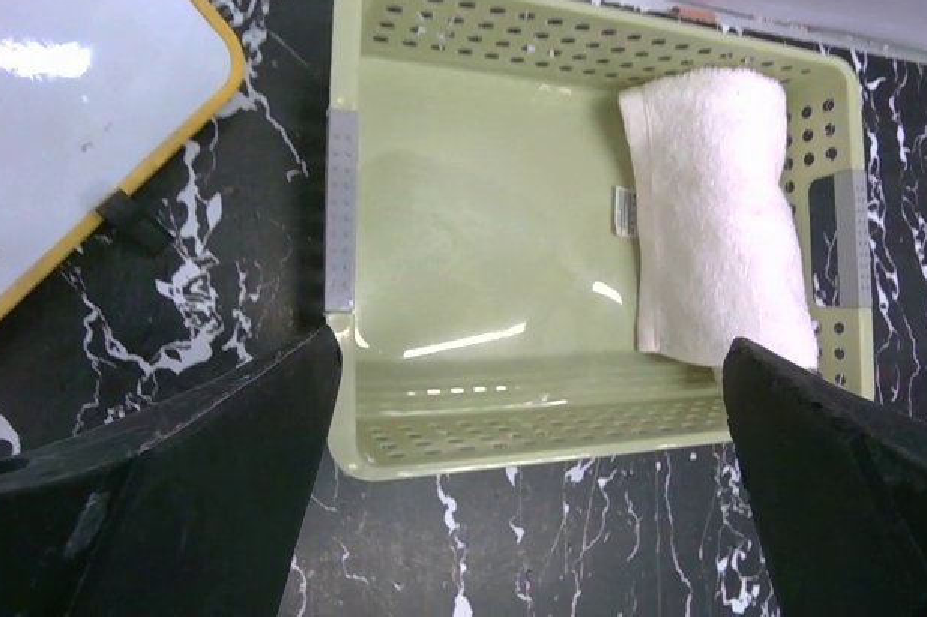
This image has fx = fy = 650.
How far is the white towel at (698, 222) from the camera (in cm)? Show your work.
Real size ~ 8.6 cm
Endpoints: (637, 227), (790, 216)
Apparent size = sqrt((790 - 637)**2 + (227 - 216)**2) = 153 px
Distance = focal length * real size / apparent size = 650 * 8.6 / 153 = 36.5 cm
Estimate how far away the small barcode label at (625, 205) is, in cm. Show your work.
Real size ~ 2.9 cm
Endpoints: (625, 188), (625, 236)
Apparent size = 236 - 188 = 48 px
Distance = focal length * real size / apparent size = 650 * 2.9 / 48 = 39.3 cm
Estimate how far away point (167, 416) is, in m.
0.093
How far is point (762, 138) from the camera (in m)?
0.365
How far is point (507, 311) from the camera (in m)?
0.361
